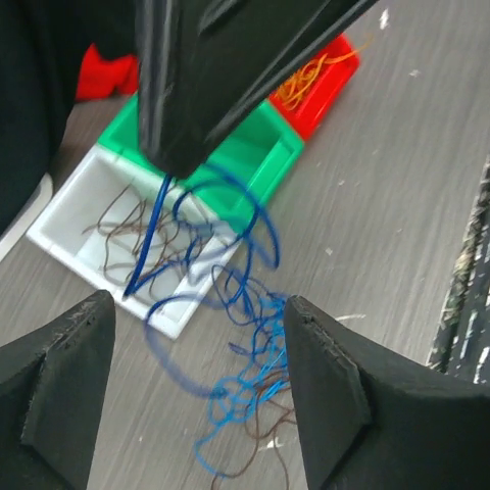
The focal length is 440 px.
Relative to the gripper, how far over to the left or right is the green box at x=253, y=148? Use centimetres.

5.9 cm to the right

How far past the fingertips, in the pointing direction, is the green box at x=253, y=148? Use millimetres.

329 mm

